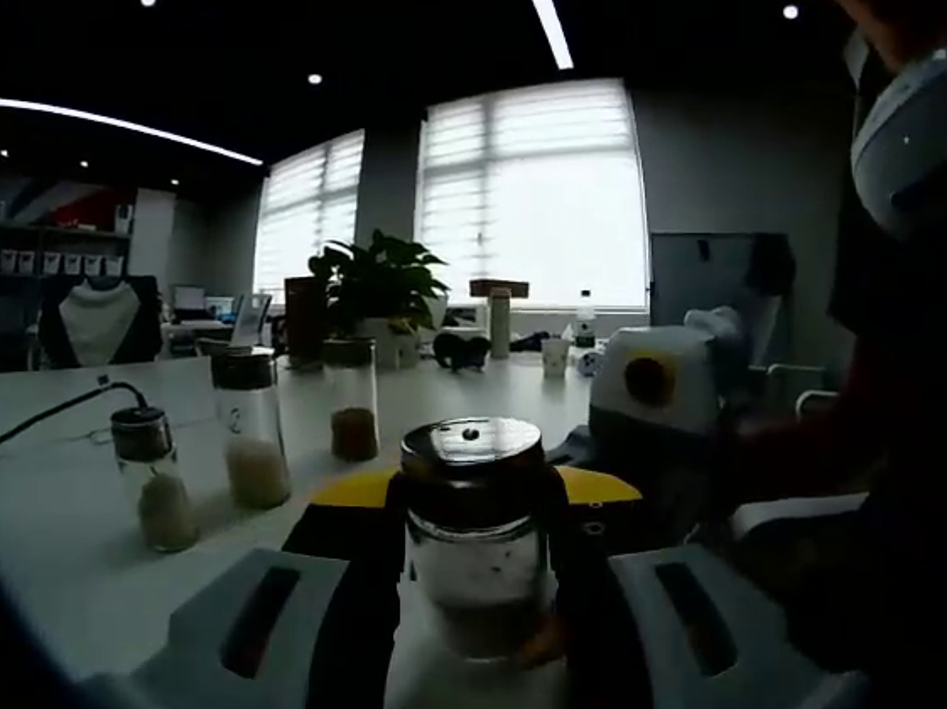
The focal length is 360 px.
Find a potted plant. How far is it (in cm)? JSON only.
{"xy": [378, 284], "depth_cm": 90.9}
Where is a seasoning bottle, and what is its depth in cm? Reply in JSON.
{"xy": [243, 372], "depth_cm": 20.8}
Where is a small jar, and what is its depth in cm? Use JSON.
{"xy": [350, 358], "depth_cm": 32.6}
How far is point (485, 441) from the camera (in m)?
0.10
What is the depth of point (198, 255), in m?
3.94
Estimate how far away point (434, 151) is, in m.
2.75
